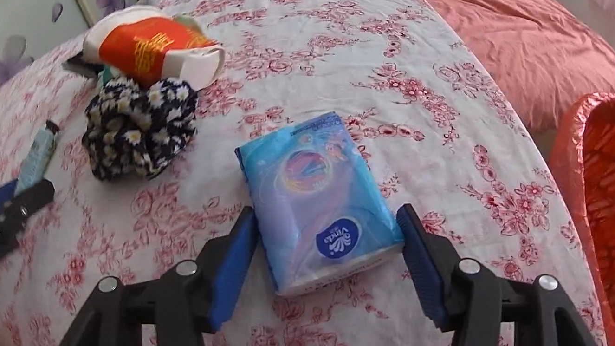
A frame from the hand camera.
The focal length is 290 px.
Q: On the screen, to get to the dark daisy-print cloth near (138,128), which vertical direction does the blue tissue pack need to take?
(A) up
(B) down
A: A
Q: If the dark daisy-print cloth near (138,128) stays put, which way does the blue tissue pack go to reach it, right or left?
(A) left
(B) right
A: A
Q: Is the blue tissue pack too wide for the robot's fingers, which open to 3.7 cm?
(A) Yes
(B) No
A: A
